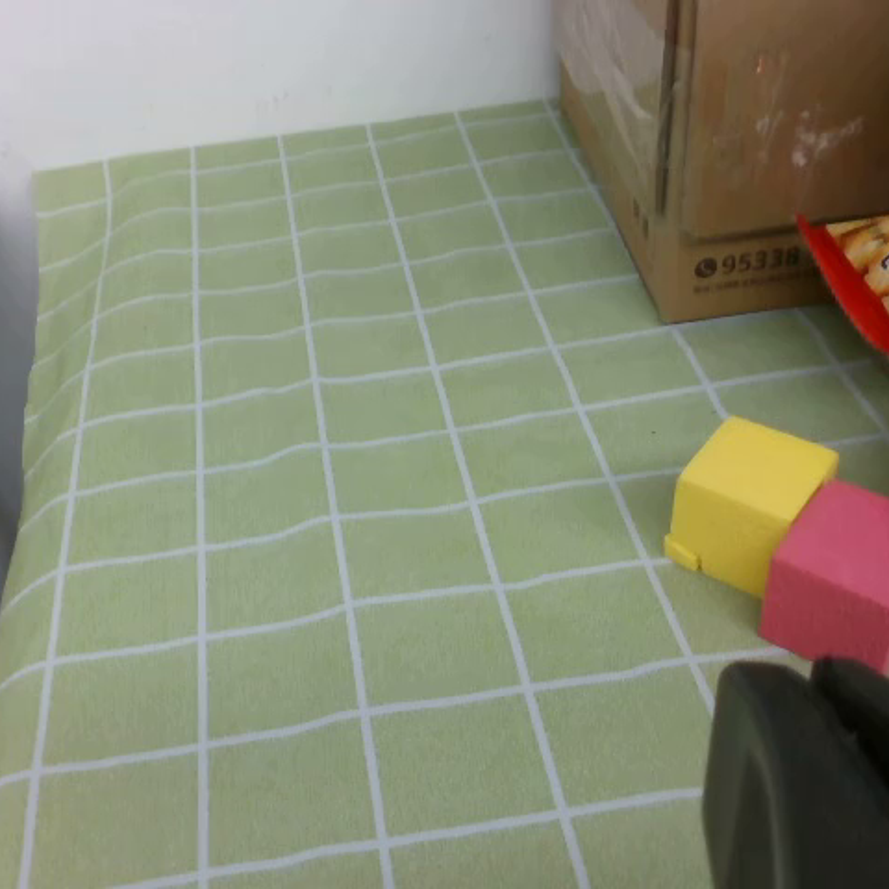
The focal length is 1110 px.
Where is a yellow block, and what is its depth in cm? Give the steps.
Pixel: (752, 502)
Edge pixels: (698, 571), (782, 434)
Span in pixels = √((782 - 698)² + (571 - 434)²) = 161 px
Physical span ≈ 5.1 cm
Depth = focal length · physical span / span in pixels = 1110 · 5.1 / 161 = 35.2 cm
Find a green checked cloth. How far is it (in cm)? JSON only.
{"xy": [330, 521], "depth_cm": 40.0}
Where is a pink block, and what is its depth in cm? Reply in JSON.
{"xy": [847, 576], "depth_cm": 30.9}
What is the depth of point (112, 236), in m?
0.578
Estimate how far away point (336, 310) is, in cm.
50.1
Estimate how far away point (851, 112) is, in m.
0.394
